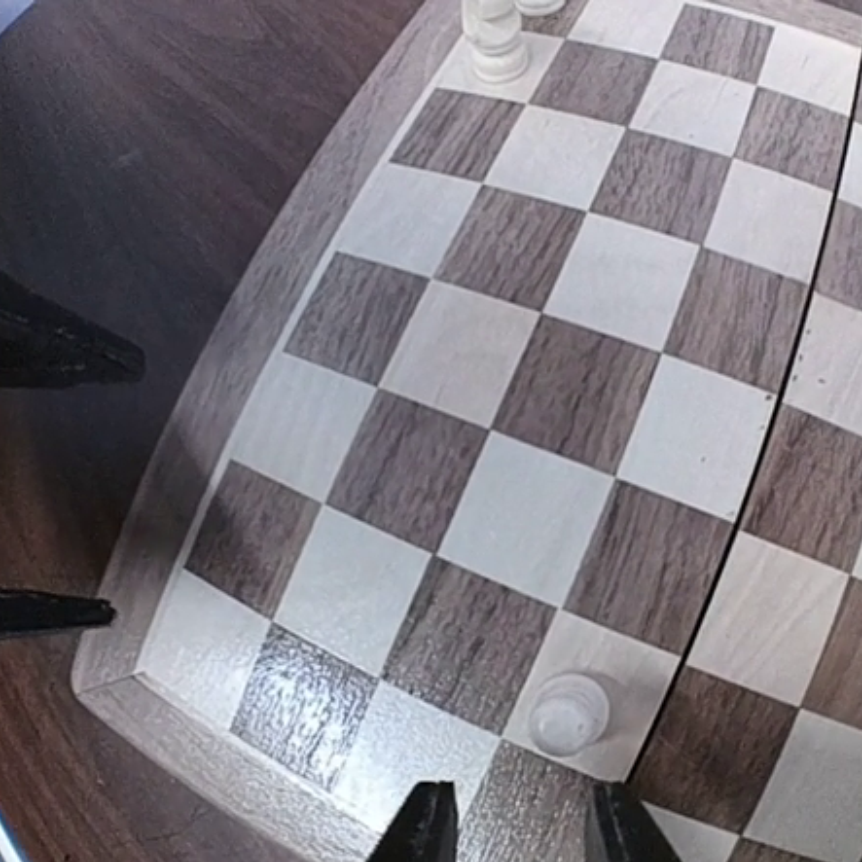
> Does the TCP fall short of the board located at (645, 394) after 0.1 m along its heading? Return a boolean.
False
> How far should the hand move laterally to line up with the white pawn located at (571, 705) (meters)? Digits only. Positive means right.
0.011
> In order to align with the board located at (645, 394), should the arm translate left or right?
right
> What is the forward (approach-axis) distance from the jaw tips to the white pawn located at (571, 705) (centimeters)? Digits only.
3.8
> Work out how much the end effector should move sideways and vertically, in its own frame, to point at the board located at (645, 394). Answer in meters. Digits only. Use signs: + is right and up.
(0.028, 0.043)
